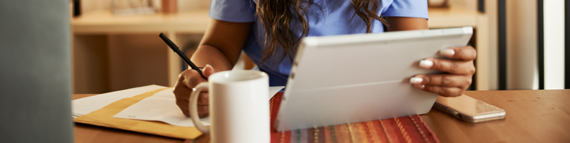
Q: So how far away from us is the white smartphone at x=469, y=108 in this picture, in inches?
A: 24.3
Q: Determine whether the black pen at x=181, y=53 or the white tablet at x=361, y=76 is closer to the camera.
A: white tablet
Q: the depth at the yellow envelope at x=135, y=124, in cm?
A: 56.9
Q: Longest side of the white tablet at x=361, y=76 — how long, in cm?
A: 25.2
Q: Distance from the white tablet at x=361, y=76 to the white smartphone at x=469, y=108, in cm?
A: 22.1
